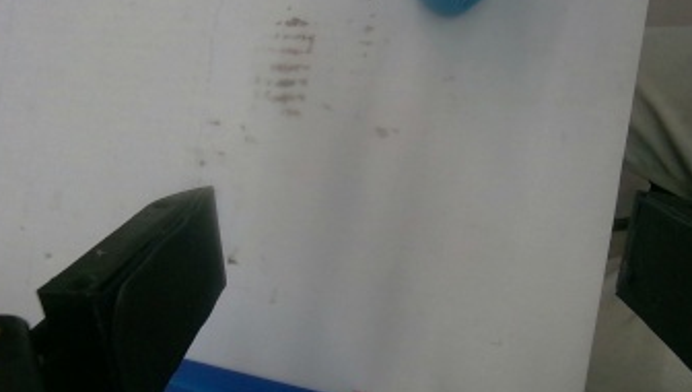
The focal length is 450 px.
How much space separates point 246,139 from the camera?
1.102ft

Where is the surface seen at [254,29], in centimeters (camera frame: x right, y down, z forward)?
(-6.8, -12.3, 33.6)

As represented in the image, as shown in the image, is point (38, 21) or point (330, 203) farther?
point (38, 21)

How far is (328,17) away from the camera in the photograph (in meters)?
0.325

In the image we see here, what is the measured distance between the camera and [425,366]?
0.306 metres

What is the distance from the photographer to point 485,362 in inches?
11.75

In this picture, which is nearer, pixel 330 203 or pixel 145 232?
pixel 145 232

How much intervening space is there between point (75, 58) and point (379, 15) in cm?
24.5

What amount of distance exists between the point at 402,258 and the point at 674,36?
0.353m

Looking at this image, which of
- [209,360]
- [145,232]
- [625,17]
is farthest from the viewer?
[209,360]

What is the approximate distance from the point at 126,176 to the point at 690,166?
0.504 m

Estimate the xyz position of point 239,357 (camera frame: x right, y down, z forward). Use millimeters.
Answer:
(-77, 118, 333)

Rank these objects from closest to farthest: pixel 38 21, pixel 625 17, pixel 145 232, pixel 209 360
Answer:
pixel 145 232
pixel 625 17
pixel 209 360
pixel 38 21

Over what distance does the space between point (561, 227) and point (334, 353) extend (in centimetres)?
17.9

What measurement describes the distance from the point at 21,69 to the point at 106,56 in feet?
0.248

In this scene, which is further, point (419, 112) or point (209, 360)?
point (209, 360)

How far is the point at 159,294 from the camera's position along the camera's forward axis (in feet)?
0.250

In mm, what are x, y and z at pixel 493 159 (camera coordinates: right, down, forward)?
(101, -25, 300)

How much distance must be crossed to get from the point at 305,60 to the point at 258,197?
0.105m

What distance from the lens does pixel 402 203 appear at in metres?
0.312

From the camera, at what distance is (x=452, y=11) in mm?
299

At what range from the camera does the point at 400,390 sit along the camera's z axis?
30.9cm

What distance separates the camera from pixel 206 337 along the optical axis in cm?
33.8
